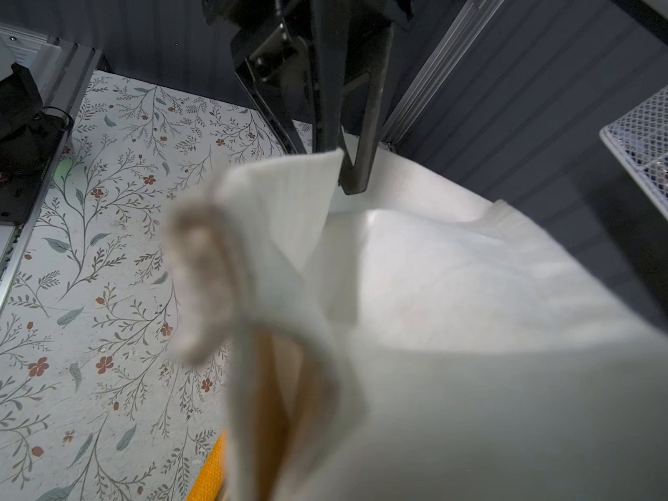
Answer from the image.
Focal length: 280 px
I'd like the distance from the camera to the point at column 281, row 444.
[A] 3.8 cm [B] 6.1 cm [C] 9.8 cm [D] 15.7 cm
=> B
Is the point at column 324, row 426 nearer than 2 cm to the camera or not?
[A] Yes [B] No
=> B
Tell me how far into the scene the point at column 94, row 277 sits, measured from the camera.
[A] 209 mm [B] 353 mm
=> B
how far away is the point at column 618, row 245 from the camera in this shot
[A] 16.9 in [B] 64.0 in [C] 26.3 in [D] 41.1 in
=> A
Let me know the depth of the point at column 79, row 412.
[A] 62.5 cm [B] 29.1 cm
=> B
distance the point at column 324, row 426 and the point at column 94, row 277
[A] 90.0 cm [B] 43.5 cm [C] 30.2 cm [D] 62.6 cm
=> B
